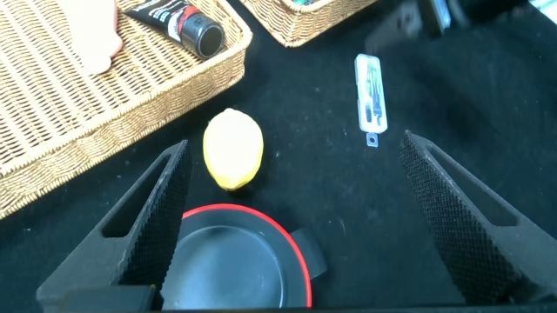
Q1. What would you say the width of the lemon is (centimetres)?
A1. 6.2 cm.

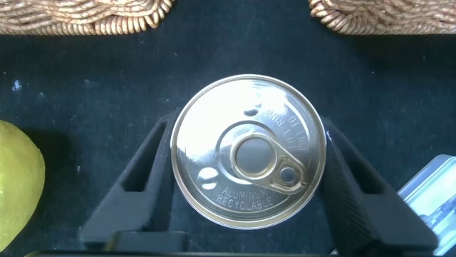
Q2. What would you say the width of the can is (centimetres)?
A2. 6.9 cm.

